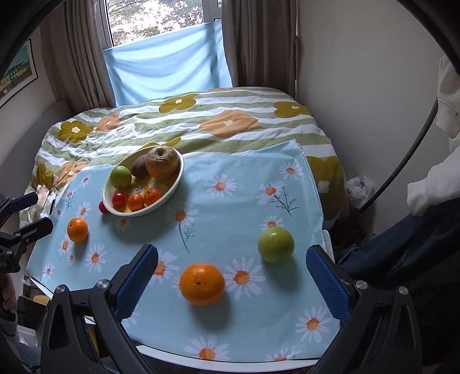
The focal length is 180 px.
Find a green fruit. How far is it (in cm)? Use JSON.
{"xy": [275, 244], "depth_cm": 22.0}
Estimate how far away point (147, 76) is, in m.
1.19
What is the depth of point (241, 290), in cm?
23.0
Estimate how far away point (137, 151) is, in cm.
39.4
